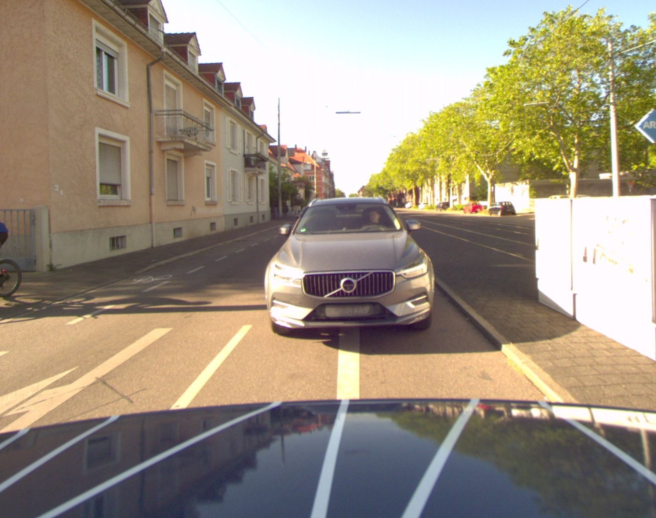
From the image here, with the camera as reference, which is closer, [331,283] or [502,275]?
[331,283]

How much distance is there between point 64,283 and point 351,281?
321 inches

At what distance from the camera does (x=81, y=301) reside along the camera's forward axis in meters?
7.75

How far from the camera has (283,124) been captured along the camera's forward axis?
36.7 m

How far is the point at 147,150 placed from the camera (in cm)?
1379

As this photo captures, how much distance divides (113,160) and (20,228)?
11.7ft

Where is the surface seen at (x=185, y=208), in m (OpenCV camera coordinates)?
(-6.26, -2.28, 17.14)

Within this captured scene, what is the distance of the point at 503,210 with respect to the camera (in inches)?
1503

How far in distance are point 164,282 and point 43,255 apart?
2.98 m

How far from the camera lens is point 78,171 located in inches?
411

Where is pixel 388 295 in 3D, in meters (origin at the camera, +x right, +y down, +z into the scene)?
(0.61, 0.35, 3.90)

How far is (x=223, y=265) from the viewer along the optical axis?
1155 cm

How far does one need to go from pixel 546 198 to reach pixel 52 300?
46.1 metres

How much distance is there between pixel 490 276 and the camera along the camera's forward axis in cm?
770

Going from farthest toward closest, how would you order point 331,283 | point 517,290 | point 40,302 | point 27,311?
point 40,302 → point 27,311 → point 517,290 → point 331,283

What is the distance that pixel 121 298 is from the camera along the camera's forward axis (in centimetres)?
782

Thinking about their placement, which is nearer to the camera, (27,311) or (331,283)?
(331,283)

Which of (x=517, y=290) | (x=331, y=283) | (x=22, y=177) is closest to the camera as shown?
(x=331, y=283)

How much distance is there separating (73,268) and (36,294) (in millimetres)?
2528

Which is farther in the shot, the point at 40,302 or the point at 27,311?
the point at 40,302

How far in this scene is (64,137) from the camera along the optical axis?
32.3 feet

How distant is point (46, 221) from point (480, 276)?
1013 centimetres

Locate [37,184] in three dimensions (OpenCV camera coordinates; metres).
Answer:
(-6.99, -1.84, 9.45)
